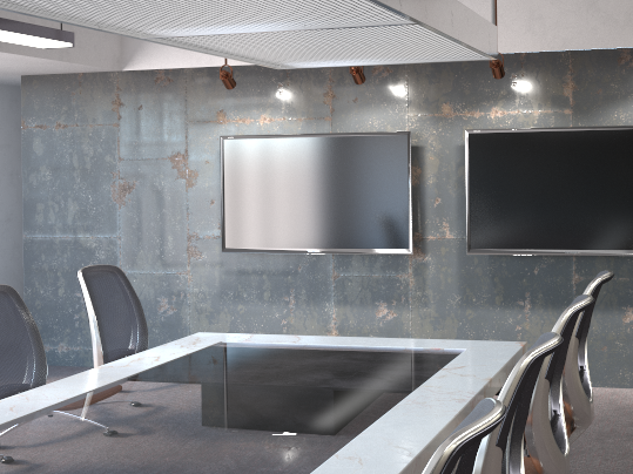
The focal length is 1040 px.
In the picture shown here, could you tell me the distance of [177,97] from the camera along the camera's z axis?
29.0 feet

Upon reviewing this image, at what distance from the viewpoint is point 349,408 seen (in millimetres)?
4113

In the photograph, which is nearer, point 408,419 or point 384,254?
point 408,419

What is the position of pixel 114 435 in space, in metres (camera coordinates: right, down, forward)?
(-0.71, 0.70, 3.84)

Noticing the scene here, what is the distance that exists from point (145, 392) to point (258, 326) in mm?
4162

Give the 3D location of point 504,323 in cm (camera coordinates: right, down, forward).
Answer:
(144, 66, 798)

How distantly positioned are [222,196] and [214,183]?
0.22 metres

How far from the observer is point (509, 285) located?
26.1ft

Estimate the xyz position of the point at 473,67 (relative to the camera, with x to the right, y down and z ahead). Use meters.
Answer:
(1.21, -1.31, 7.92)

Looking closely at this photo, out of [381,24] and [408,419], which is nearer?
[408,419]

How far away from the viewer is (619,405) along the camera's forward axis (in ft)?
23.5

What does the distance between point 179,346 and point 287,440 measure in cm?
208

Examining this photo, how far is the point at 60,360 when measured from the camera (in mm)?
9398

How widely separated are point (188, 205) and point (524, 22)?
3177 mm

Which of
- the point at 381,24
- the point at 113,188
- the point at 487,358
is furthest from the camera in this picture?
the point at 113,188

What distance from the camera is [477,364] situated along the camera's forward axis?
4890 millimetres

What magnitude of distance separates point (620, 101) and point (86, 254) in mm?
4702

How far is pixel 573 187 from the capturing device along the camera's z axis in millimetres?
7588

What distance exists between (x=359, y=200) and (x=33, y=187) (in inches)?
120

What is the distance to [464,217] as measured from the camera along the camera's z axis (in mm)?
8026

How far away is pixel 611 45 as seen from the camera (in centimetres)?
753

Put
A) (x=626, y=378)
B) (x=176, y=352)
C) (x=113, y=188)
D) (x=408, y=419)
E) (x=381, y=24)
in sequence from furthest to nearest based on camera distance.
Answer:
(x=113, y=188) > (x=626, y=378) > (x=176, y=352) > (x=381, y=24) > (x=408, y=419)

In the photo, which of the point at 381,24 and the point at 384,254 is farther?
the point at 384,254
